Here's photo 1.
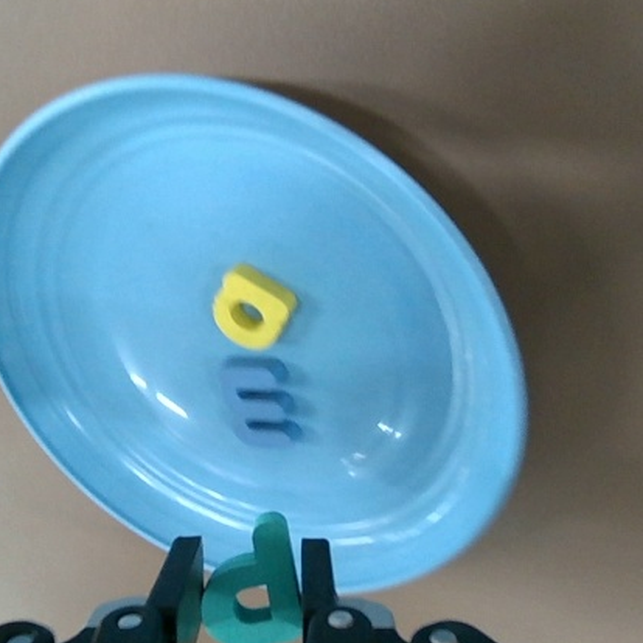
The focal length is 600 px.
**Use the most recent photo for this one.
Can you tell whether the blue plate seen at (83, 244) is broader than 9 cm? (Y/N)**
Y

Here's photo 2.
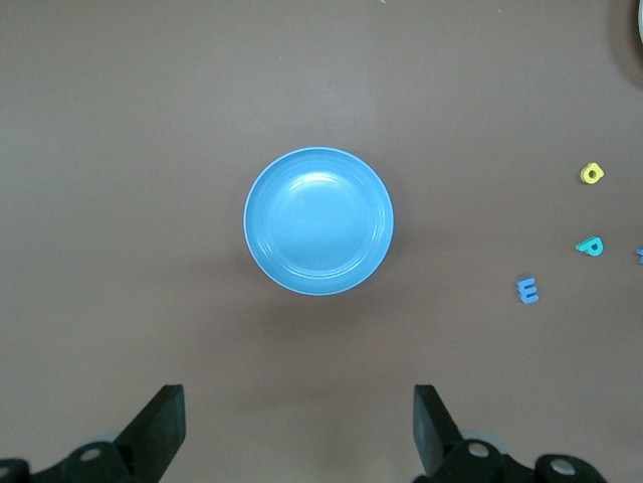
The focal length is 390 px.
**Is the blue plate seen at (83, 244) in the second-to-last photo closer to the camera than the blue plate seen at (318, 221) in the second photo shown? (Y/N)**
Y

